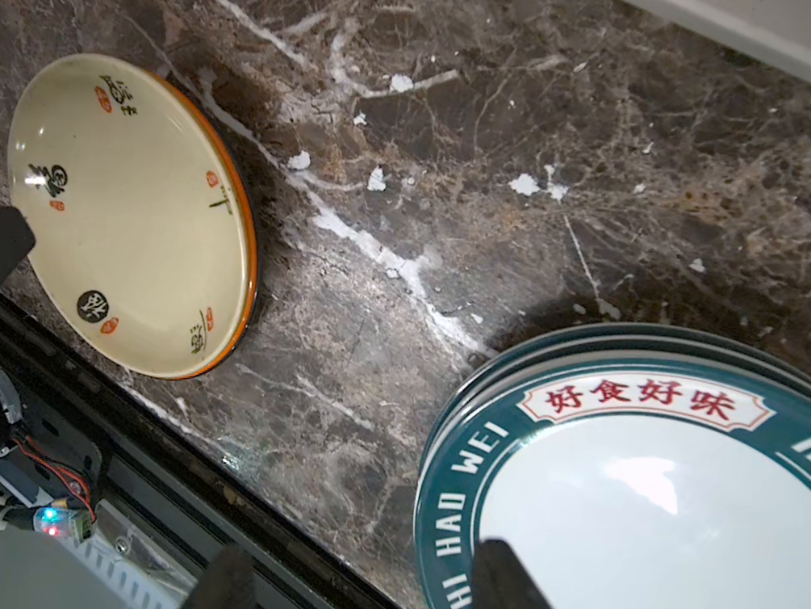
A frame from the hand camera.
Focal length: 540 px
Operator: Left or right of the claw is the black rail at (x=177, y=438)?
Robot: left
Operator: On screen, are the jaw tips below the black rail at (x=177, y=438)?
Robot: yes
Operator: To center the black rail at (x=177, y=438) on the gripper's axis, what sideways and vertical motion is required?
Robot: left 11.4 cm; down 15.6 cm
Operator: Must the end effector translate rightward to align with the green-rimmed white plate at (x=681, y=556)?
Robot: yes
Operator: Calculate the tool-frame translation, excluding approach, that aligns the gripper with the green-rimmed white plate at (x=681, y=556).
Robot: right 12.4 cm; down 10.1 cm
